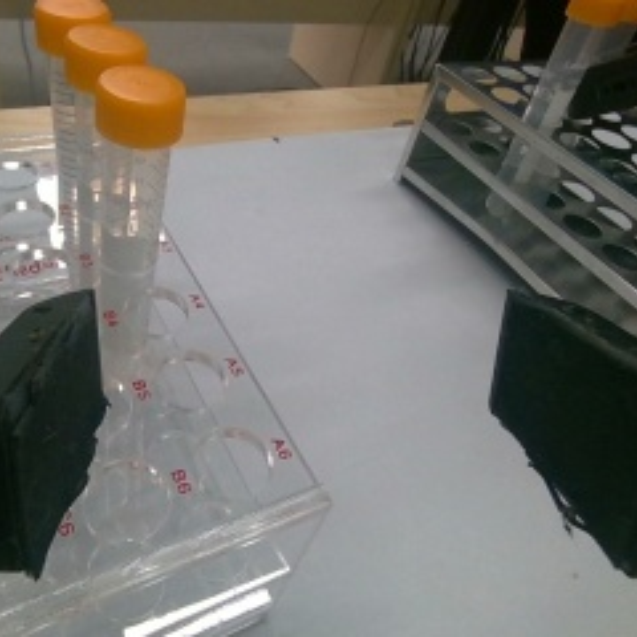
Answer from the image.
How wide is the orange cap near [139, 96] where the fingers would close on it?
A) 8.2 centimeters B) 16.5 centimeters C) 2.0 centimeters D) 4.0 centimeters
C
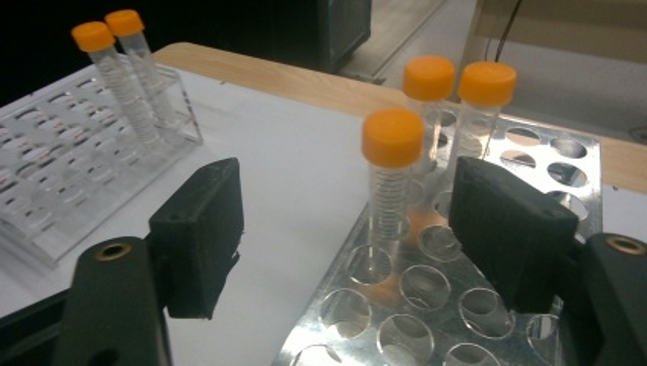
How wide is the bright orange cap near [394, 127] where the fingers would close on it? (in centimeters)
1.9 centimeters
